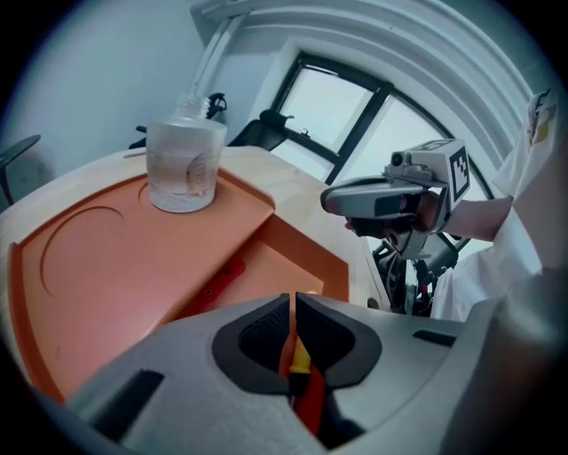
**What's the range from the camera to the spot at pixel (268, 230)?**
The camera is 18.7 centimetres from the spot at pixel (268, 230).

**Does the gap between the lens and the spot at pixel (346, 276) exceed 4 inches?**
Yes

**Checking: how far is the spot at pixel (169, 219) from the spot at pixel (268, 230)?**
My estimate is 12.1 centimetres.

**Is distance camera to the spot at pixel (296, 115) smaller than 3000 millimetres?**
Yes

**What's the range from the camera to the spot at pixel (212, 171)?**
Its depth is about 9.9 centimetres.

